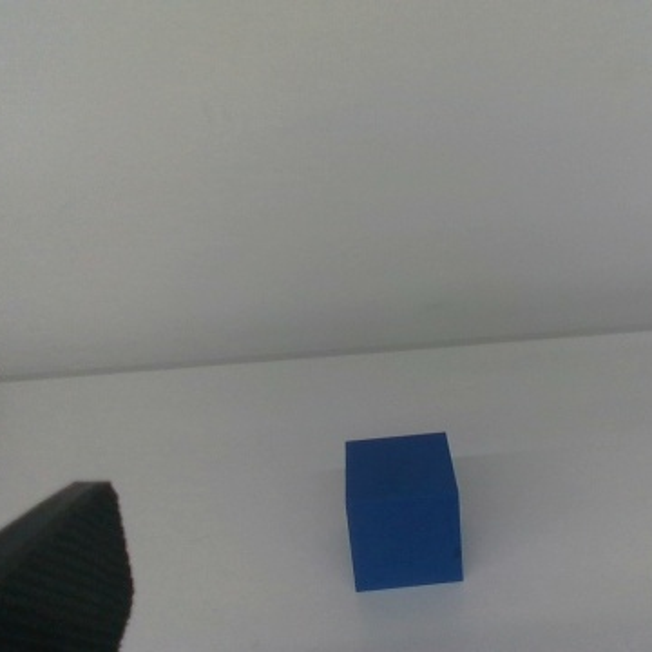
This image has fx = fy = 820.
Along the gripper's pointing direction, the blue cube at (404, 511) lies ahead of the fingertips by 202 mm.
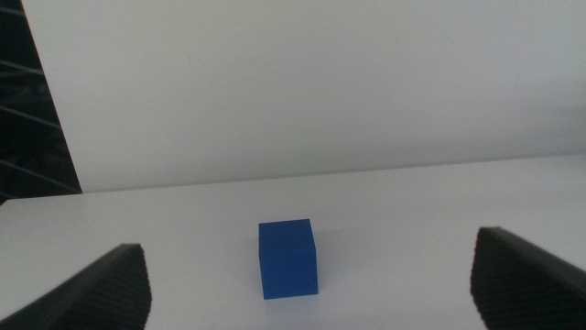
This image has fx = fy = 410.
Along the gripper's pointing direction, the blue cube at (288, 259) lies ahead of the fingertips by 202 mm.
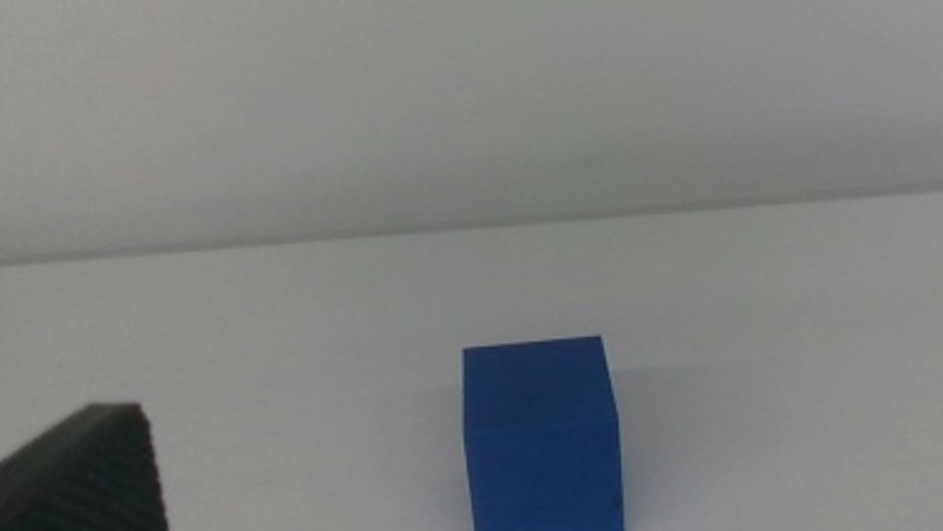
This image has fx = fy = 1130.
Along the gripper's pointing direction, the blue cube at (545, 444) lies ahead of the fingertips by 202 mm.
